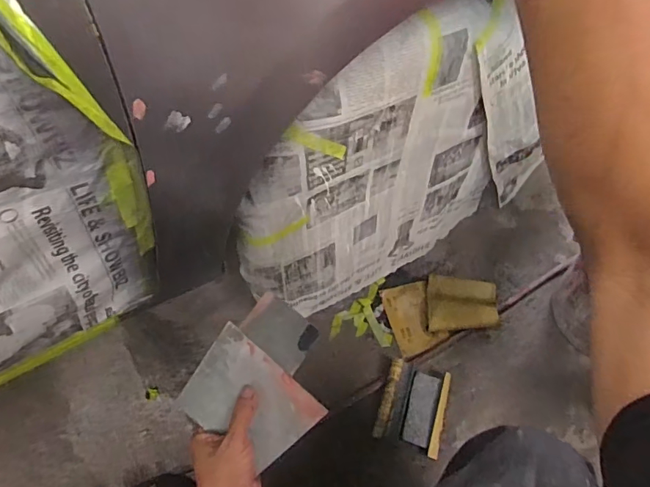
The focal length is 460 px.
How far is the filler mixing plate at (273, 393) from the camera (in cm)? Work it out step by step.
Endpoints: (201, 361), (293, 445)
True size ≈ 13.2 cm
Apparent size = √((293 - 201)² + (445 - 361)²) = 125 px
Depth = focal length × true size / apparent size = 460 × 13.2 / 125 = 48.6 cm
